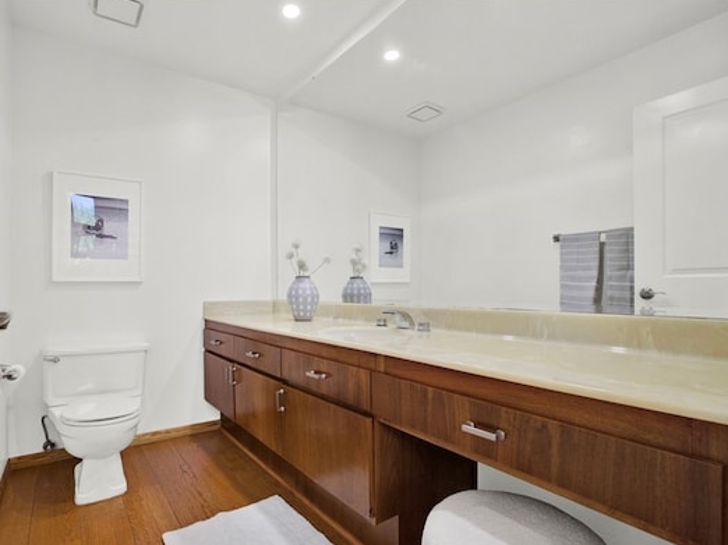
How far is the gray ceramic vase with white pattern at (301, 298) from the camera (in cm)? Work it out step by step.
Edge pixels: (303, 275), (303, 321)
Physical size ≈ 27.9 cm
Size in the image = 321 − 275 = 46 px
Focal length ≈ 390 px
Depth = focal length × physical size ÷ size in the image = 390 × 27.9 ÷ 46 = 236.5 cm
